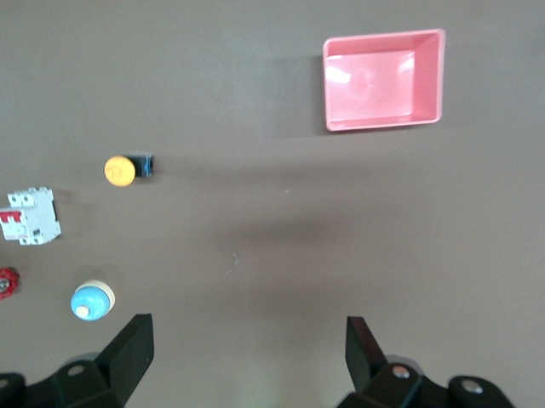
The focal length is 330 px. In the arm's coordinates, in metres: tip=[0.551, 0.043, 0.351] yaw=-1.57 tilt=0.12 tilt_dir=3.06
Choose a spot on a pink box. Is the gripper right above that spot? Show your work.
Pink box: at (383, 78)
Spot straight below the gripper: (267, 190)
Gap right in the image ≈ 0.170 m
Gap up in the image ≈ 0.164 m
Image right, in the arm's axes = (cos(yaw), sin(yaw)) = (cos(-1.57), sin(-1.57)) = (0.001, -1.000)
Image up, in the arm's axes = (-sin(yaw), cos(yaw)) = (1.000, 0.001)
Move = gap right × image right + gap up × image up = 0.170 × (0.001, -1.000) + 0.164 × (1.000, 0.001) = (0.164, -0.170) m
Goal = tip + move = (0.551, 0.043) + (0.164, -0.170) = (0.715, -0.127) m
Length of the move = √(0.164² + (-0.170)²) = 0.236 m
Lined up (within 0.02 m)? 0.236 ≥ 0.02, so no
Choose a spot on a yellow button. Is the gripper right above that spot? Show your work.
Yellow button: at (120, 170)
Spot straight below the gripper: (267, 190)
Gap right in the image ≈ -0.190 m
Gap up in the image ≈ 0.044 m
Image right, in the arm's axes = (cos(yaw), sin(yaw)) = (cos(-1.57), sin(-1.57)) = (0.001, -1.000)
Image up, in the arm's axes = (-sin(yaw), cos(yaw)) = (1.000, 0.001)
Move = gap right × image right + gap up × image up = -0.190 × (0.001, -1.000) + 0.044 × (1.000, 0.001) = (0.044, 0.190) m
Goal = tip + move = (0.551, 0.043) + (0.044, 0.190) = (0.595, 0.233) m
Length of the move = √(0.044² + 0.190²) = 0.195 m
Lined up (within 0.02 m)? 0.195 ≥ 0.02, so no
